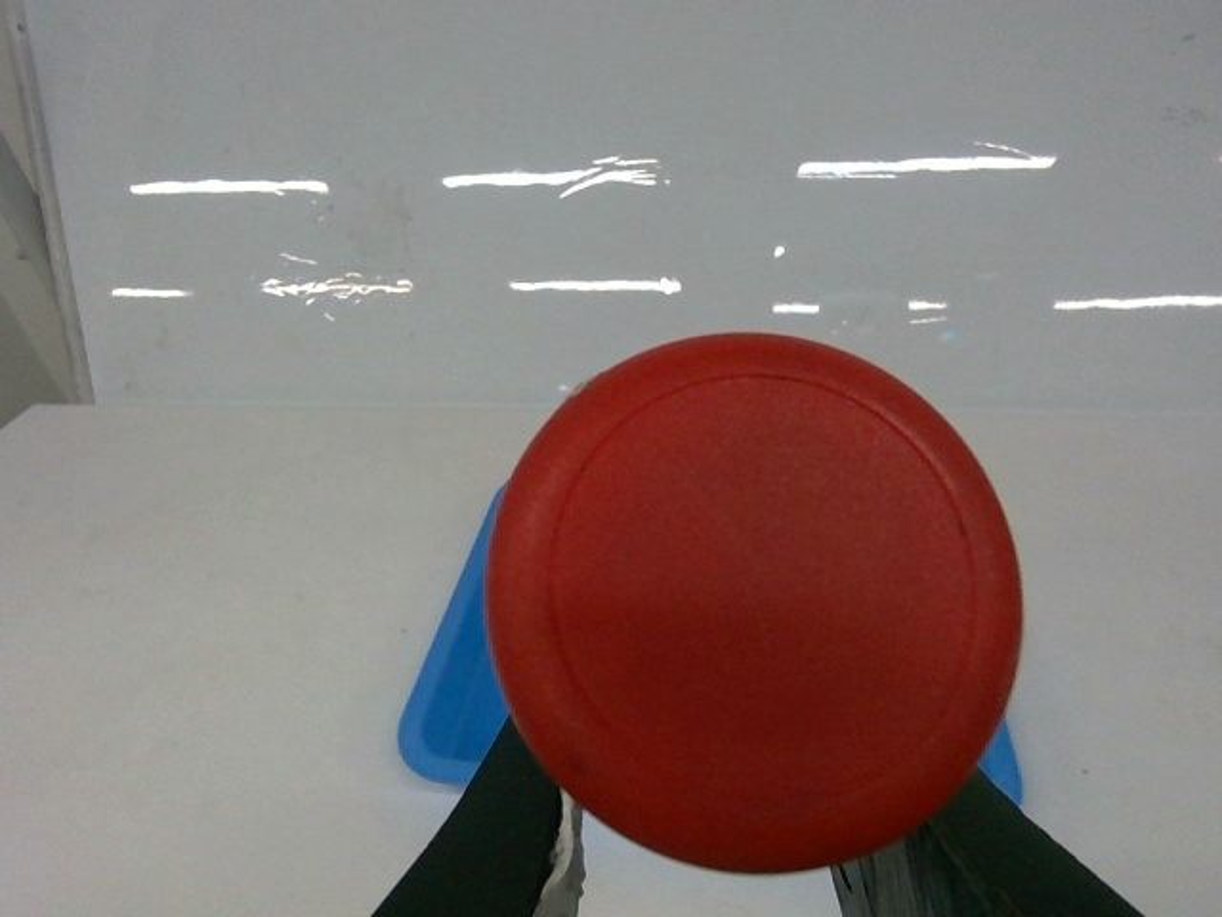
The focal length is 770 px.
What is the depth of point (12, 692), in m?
0.504
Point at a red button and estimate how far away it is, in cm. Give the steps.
Pixel: (753, 602)
Edges: (485, 603), (1022, 603)
Apparent span = 1022 - 485 = 537 px
Real span ≈ 4.5 cm
Depth = focal length * real span / apparent span = 770 * 4.5 / 537 = 6.5 cm
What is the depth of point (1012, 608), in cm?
6.3
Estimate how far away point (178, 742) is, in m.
0.464
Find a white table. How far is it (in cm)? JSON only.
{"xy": [210, 629], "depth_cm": 53.7}
